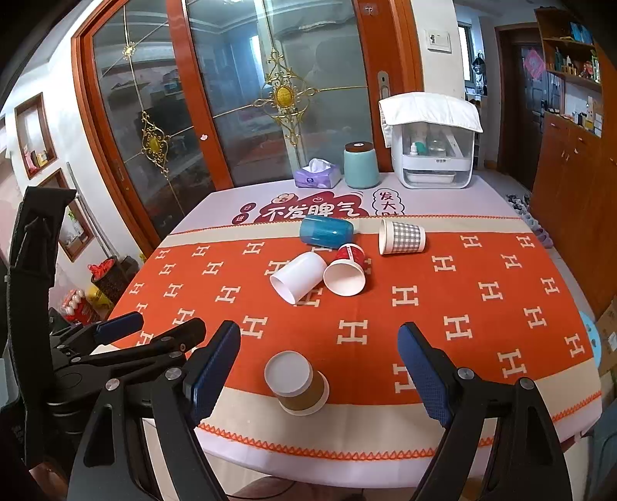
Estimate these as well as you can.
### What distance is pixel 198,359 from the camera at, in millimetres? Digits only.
83

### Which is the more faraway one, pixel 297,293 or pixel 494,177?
pixel 494,177

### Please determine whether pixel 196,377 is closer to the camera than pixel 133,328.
yes

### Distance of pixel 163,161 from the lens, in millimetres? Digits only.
936

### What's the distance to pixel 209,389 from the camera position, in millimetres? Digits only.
76

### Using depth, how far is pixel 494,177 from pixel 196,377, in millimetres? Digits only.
3461

